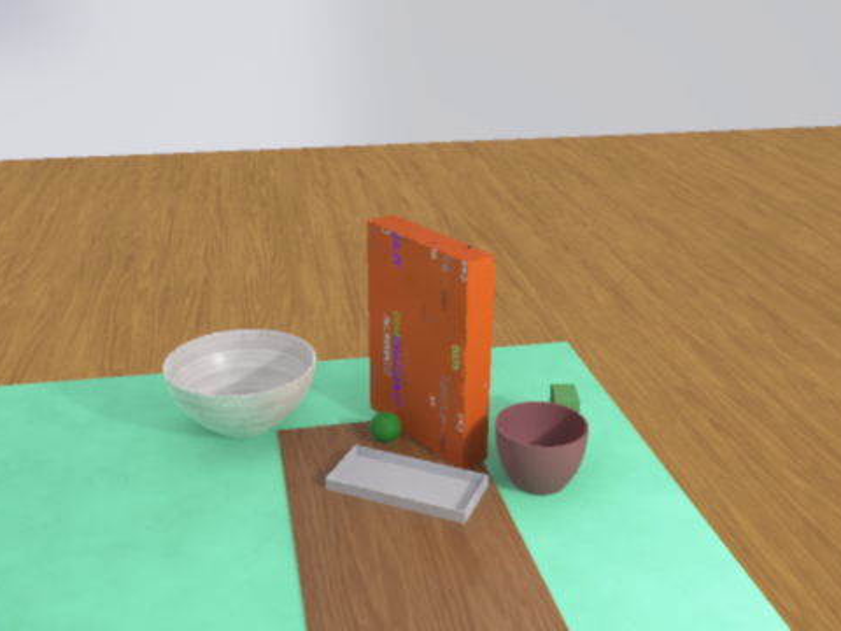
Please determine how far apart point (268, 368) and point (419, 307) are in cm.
23.6
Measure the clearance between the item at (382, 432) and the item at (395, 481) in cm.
2.2
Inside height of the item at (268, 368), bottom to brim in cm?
7.4
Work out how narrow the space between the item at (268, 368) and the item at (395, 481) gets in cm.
7.8
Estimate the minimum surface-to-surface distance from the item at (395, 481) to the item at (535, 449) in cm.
1.6
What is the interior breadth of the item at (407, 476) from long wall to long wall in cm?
6.5
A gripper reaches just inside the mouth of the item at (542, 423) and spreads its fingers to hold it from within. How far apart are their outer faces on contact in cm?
8.7
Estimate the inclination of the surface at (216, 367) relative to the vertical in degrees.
31
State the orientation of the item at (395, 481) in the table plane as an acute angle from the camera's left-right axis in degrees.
22
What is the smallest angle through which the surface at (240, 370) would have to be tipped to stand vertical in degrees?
36
